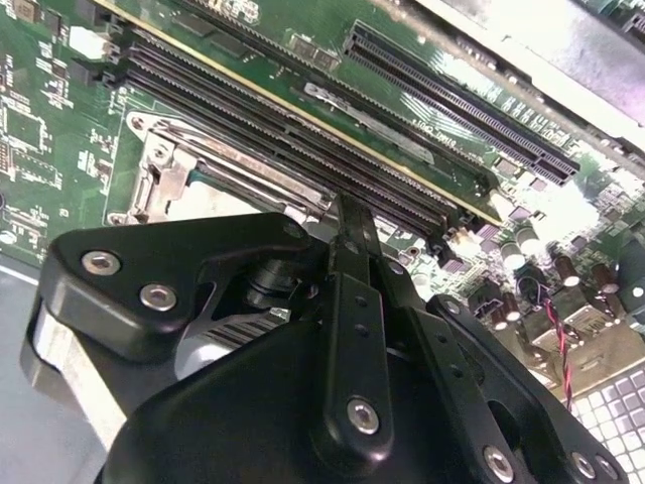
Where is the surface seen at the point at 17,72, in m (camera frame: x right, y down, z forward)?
(-0.117, -0.065, 0.153)

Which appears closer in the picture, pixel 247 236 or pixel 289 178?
pixel 247 236

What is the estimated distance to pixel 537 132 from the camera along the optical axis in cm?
14.0

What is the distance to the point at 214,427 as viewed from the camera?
0.058 meters

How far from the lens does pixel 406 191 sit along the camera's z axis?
0.515ft

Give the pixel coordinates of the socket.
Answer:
(191,180)

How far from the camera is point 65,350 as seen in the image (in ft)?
0.230

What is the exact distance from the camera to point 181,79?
0.143m

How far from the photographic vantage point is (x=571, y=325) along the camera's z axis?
17.3 centimetres

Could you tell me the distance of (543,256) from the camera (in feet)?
0.565

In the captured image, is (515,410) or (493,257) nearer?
(515,410)

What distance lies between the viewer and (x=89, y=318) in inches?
2.62

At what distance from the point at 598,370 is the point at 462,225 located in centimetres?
8.7

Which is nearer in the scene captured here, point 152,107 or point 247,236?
point 247,236

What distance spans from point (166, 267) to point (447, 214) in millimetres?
116

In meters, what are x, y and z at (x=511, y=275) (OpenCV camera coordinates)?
(0.087, 0.016, 0.181)

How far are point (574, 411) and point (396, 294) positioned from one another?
0.120 metres

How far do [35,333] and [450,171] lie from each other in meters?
0.127
